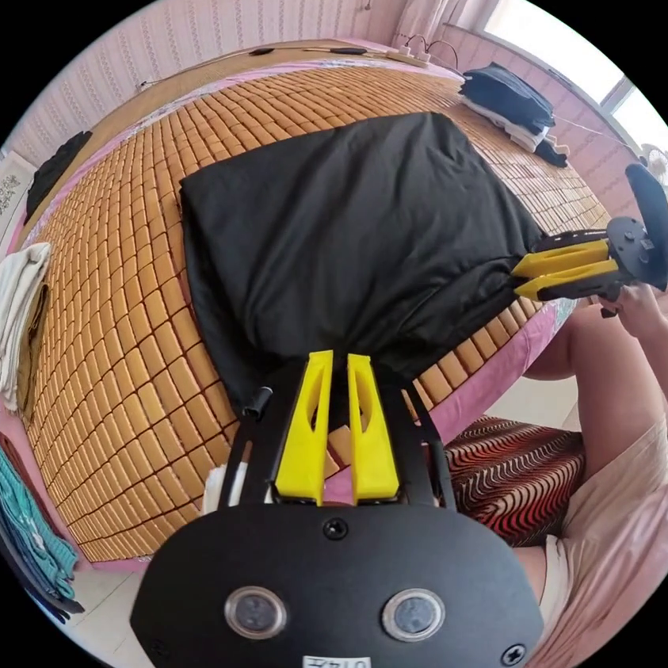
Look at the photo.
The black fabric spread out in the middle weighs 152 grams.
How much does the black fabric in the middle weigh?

152 grams

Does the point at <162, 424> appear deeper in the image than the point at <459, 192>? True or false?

False

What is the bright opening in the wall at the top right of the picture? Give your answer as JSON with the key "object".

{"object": "window"}

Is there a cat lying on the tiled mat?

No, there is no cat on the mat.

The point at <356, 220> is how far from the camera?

Around 22.0 centimeters

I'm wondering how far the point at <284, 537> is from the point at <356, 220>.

Around 25.0 centimeters

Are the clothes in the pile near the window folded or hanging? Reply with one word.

Folded

